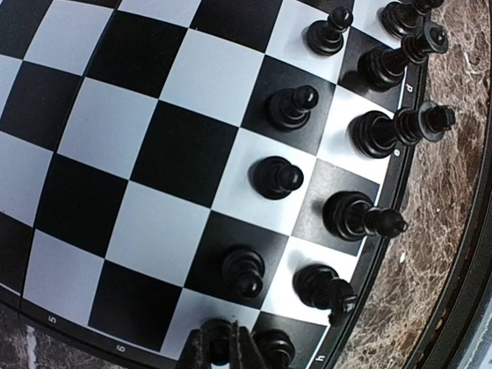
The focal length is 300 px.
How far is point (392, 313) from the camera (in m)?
0.129
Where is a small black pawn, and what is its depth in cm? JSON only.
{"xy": [324, 34], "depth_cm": 10.2}
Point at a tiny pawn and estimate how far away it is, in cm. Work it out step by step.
Position in the image: (285, 102)
Opposite edges: (290, 88), (297, 128)
Apparent span = sqrt((297 - 290)**2 + (128 - 88)**2) = 41 px
True span ~ 1.5 cm
Distance from the camera = focal length * true span / apparent span = 300 * 1.5 / 41 = 11.0 cm
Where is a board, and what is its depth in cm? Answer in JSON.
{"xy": [104, 126], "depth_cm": 10.6}
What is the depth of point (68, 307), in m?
0.106
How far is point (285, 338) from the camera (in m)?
0.106
